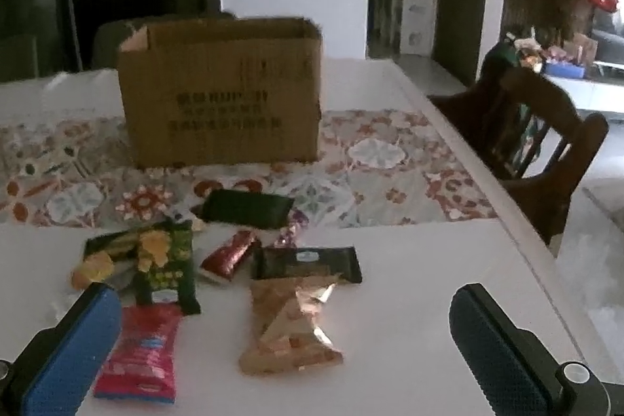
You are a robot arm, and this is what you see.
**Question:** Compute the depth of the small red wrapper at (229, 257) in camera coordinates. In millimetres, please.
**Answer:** 326 millimetres

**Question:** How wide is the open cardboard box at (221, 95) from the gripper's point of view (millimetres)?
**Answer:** 229 millimetres

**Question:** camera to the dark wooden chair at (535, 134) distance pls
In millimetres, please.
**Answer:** 614 millimetres

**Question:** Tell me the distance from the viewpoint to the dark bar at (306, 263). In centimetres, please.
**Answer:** 32.8 centimetres

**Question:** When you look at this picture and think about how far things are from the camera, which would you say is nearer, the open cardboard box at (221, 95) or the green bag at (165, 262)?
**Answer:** the green bag

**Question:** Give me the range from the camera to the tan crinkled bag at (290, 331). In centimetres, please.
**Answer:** 24.7 centimetres

